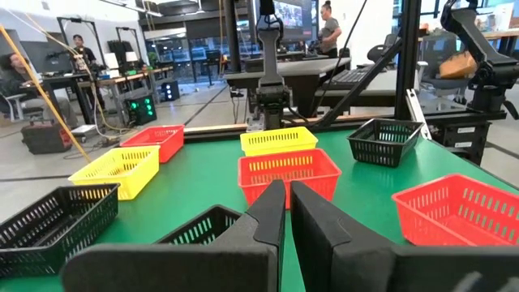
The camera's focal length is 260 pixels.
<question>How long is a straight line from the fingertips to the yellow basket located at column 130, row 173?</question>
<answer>Roughly 434 mm.</answer>
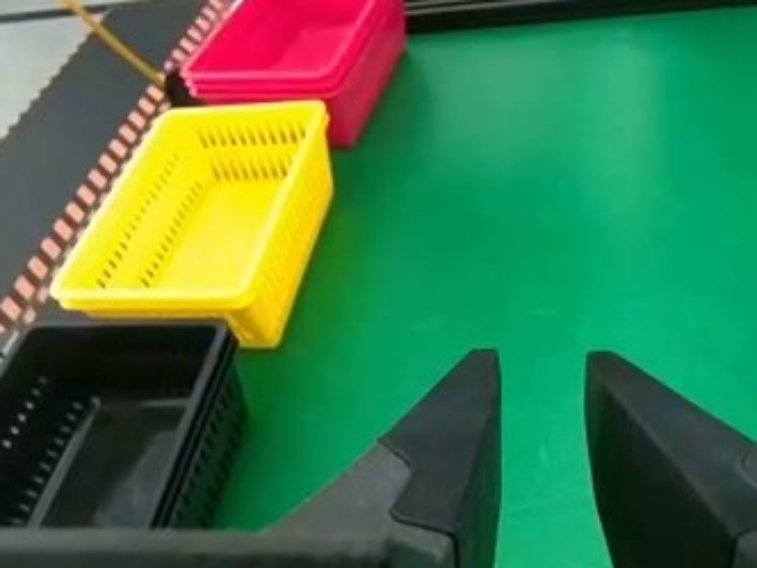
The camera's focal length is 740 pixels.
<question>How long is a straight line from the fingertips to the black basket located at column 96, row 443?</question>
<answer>Roughly 347 mm.</answer>
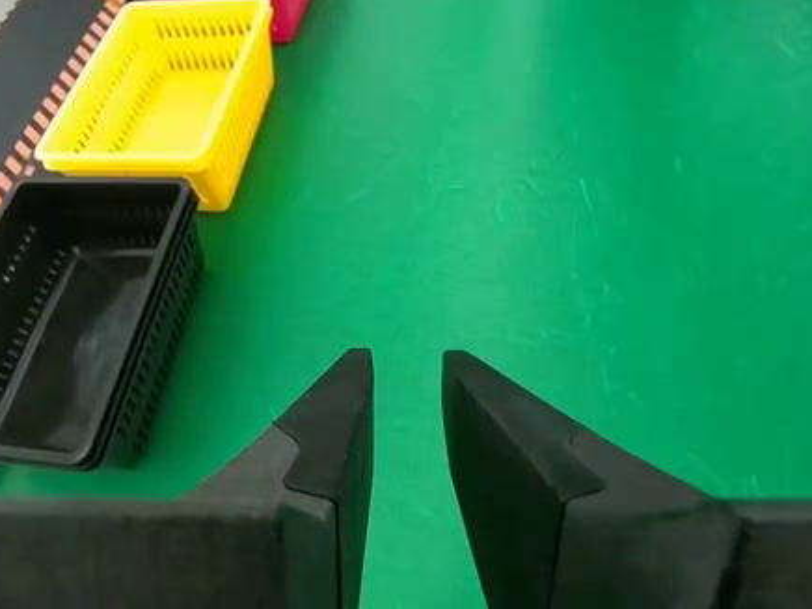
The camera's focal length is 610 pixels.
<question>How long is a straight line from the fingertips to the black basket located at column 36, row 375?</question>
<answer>Roughly 302 mm.</answer>
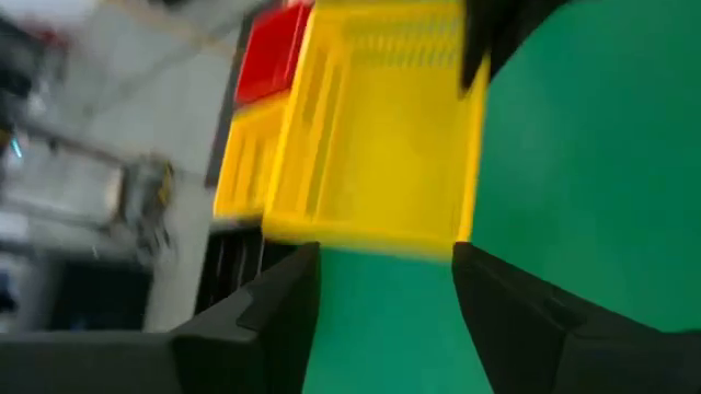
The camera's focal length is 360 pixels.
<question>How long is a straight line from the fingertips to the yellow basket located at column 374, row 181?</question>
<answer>Roughly 154 mm.</answer>
